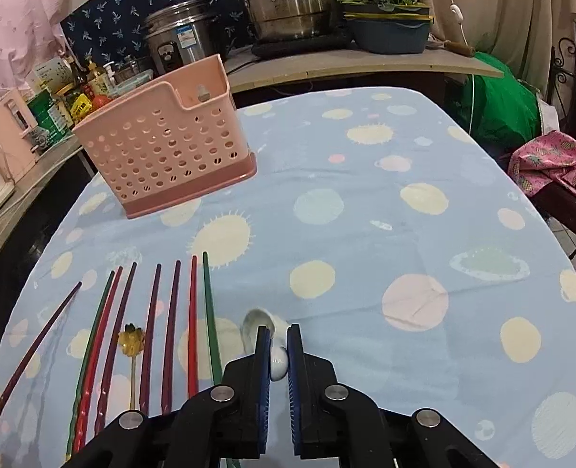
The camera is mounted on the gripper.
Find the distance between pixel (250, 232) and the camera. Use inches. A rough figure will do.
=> That's 11 inches.
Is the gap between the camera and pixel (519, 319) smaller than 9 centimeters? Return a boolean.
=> False
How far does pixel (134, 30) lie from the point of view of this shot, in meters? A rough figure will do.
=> Pixel (134, 30) sits about 0.90 meters away.
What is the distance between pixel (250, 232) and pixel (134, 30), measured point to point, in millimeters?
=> It's about 1237 millimeters.
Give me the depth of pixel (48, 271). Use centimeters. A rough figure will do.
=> 33 centimeters from the camera.
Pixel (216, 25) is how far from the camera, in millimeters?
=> Maybe 778 millimeters.
